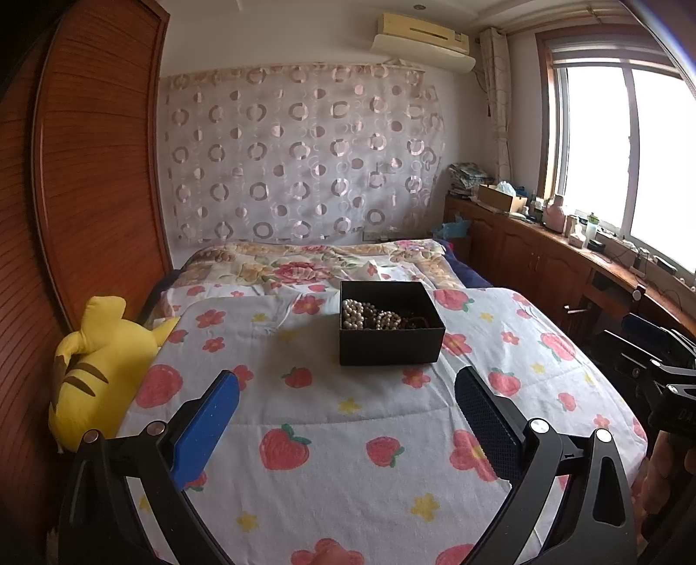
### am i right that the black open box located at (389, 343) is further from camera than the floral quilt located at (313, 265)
Nope.

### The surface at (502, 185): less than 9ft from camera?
Yep.

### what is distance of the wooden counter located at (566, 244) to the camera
The depth of the wooden counter located at (566, 244) is 3.6ft.

